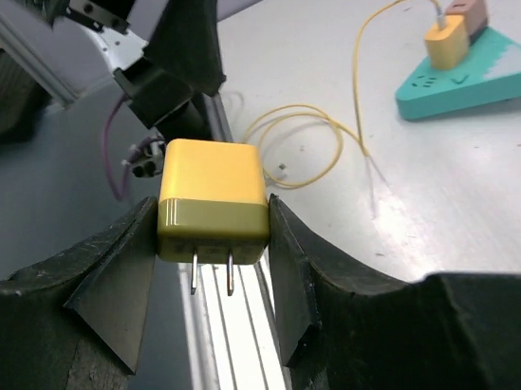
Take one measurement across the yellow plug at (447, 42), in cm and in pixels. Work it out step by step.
Actual size: about 4.9 cm
Edges: (426, 48), (468, 37)
Size in pixels = sqrt((468 - 426)^2 + (48 - 37)^2) = 43 px
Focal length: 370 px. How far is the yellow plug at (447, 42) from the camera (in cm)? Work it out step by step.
Depth = focal length * actual size / size in pixels = 370 * 4.9 / 43 = 42.2 cm
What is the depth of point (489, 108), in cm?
40.5
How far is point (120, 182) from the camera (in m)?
0.572
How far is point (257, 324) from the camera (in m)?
0.367
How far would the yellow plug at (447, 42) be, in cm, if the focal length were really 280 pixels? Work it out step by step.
Depth = focal length * actual size / size in pixels = 280 * 4.9 / 43 = 31.9 cm
